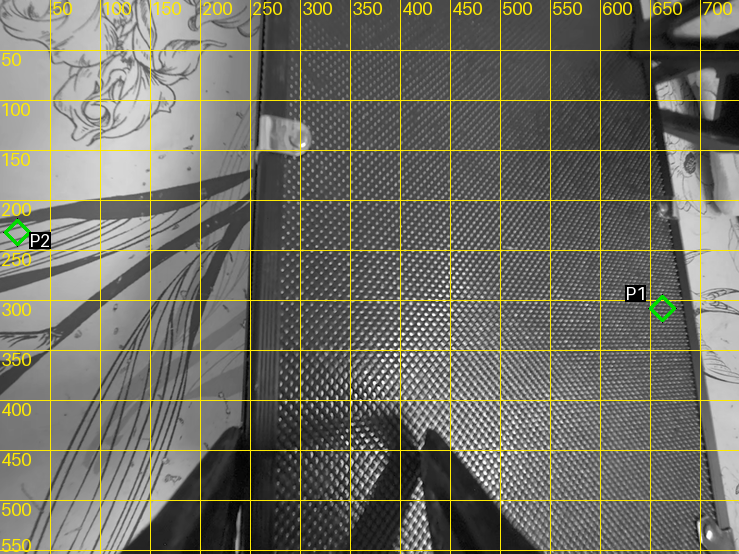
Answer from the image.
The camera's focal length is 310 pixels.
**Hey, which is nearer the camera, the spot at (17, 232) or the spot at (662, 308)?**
The spot at (17, 232).

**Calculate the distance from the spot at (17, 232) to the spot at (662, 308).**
27.7 centimetres.

